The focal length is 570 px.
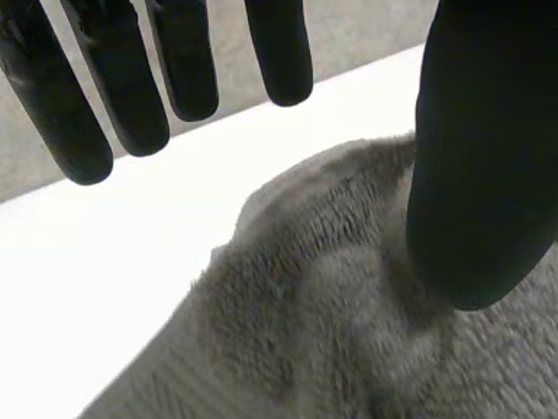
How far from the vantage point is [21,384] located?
34.6 cm

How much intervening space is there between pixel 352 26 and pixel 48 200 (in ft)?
1.678

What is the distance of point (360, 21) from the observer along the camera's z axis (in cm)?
87.8

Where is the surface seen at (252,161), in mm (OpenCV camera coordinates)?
(-29, -52, 631)

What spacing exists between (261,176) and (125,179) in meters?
0.190

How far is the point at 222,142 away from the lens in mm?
723

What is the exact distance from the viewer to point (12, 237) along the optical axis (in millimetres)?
595

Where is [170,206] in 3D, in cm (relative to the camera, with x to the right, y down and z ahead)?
(-10.8, -0.3, 56.7)

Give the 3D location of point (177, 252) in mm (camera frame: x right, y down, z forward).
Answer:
(-85, 37, 473)

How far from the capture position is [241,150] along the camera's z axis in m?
0.676

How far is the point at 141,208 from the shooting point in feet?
1.916

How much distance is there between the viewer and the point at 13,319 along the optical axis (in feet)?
1.406

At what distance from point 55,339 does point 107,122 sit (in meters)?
0.431

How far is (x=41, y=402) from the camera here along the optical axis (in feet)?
1.077

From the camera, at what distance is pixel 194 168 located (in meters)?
0.655
